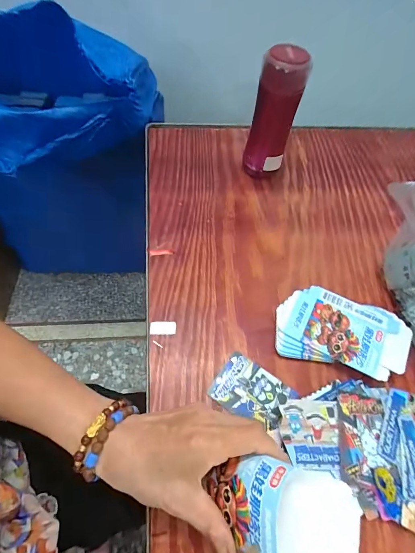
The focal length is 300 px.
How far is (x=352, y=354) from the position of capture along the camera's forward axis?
0.358m

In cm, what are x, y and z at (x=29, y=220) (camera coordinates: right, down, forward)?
(-50.5, -16.0, 86.2)

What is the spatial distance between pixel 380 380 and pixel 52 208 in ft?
2.740

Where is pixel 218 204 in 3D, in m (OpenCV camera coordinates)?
(0.019, -0.121, 0.510)

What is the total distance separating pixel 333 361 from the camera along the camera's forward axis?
361 mm

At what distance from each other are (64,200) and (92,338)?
47.3 centimetres

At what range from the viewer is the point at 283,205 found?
1.711 ft

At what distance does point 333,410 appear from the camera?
1.071 feet

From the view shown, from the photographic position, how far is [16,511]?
10.90 inches

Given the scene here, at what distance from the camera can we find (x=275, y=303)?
41.1 centimetres

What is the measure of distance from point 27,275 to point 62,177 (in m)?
0.579

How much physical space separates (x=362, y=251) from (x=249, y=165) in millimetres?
238

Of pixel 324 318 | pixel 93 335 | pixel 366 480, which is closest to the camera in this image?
pixel 366 480

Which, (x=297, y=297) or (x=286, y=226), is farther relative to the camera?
(x=286, y=226)

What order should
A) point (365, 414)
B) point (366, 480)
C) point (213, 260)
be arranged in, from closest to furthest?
point (366, 480)
point (365, 414)
point (213, 260)

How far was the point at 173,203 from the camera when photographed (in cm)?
50.7

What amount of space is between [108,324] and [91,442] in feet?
2.861

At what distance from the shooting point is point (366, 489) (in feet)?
0.959

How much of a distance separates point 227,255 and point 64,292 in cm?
87.1

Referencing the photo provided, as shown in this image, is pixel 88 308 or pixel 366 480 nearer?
pixel 366 480

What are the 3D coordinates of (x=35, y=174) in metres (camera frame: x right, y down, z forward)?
(-0.400, -0.237, 0.708)

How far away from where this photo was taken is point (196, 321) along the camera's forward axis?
390 millimetres

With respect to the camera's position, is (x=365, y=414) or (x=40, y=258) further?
(x=40, y=258)
